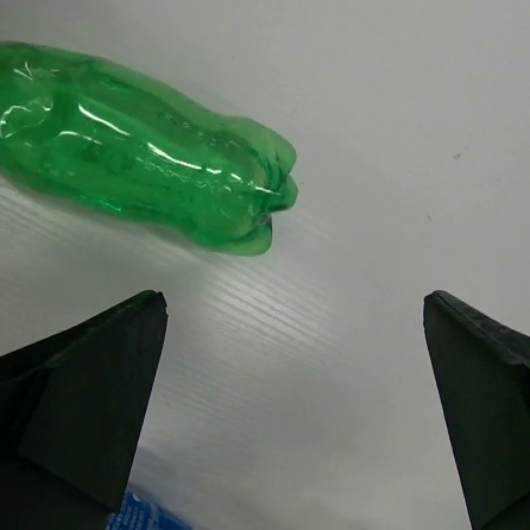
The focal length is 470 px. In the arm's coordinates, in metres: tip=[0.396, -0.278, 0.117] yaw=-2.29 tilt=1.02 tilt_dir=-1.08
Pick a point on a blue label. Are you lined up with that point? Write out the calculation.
Blue label: at (134, 506)
Going straight down, the gripper lands at: (206, 290)
Gap right in the picture ≈ -0.038 m
Gap up in the picture ≈ -0.089 m
Picture right, in the arm's axes = (cos(yaw), sin(yaw)) = (cos(-2.29), sin(-2.29)) = (-0.659, -0.752)
Picture up, in the arm's axes = (-sin(yaw), cos(yaw)) = (0.752, -0.659)
Move = gap right · picture right + gap up · picture up = -0.038 · (-0.659, -0.752) + (-0.089) · (0.752, -0.659) = (-0.042, 0.087) m
New position = tip + move = (0.396, -0.278) + (-0.042, 0.087) = (0.354, -0.191) m
Length of the move = √((-0.042)² + 0.087²) = 0.097 m
Lined up (within 0.02 m)? 0.097 ≥ 0.02, so no
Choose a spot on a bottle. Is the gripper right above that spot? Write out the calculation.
Bottle: at (81, 128)
Going straight down, the gripper lands at: (206, 290)
Gap right in the picture ≈ -0.060 m
Gap up in the picture ≈ 0.062 m
Picture right, in the arm's axes = (cos(yaw), sin(yaw)) = (cos(-2.29), sin(-2.29)) = (-0.659, -0.752)
Picture up, in the arm's axes = (-sin(yaw), cos(yaw)) = (0.752, -0.659)
Move = gap right · picture right + gap up · picture up = -0.060 · (-0.659, -0.752) + 0.062 · (0.752, -0.659) = (0.086, 0.004) m
New position = tip + move = (0.396, -0.278) + (0.086, 0.004) = (0.482, -0.274) m
Length of the move = √(0.086² + 0.004²) = 0.086 m
Lined up (within 0.02 m)? 0.086 ≥ 0.02, so no
